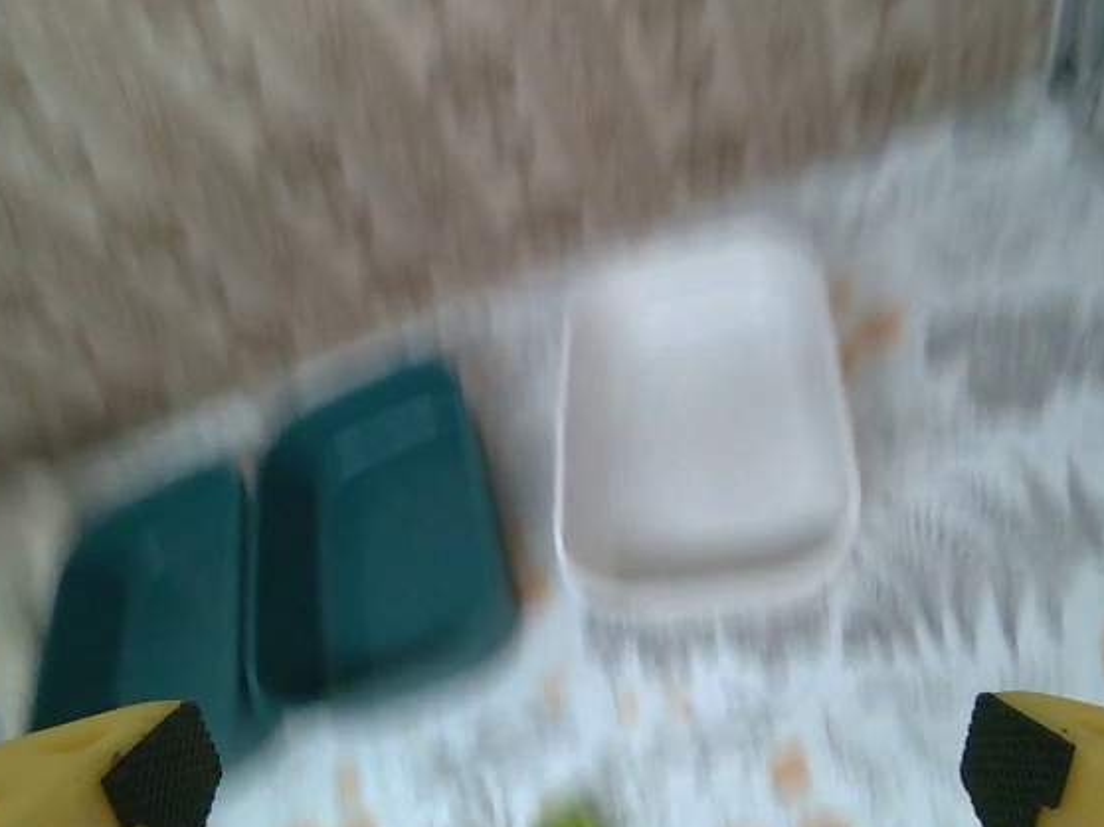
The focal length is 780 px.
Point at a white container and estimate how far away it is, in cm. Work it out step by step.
Position in the image: (705, 497)
Edge pixels: (557, 437), (846, 402)
Size in pixels = √((846 − 557)² + (437 − 402)²) = 291 px
Physical size ≈ 16.5 cm
Distance = focal length × physical size / size in pixels = 780 × 16.5 / 291 = 44.2 cm
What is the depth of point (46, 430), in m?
0.749
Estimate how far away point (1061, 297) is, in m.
0.461
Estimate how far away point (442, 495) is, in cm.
54.7
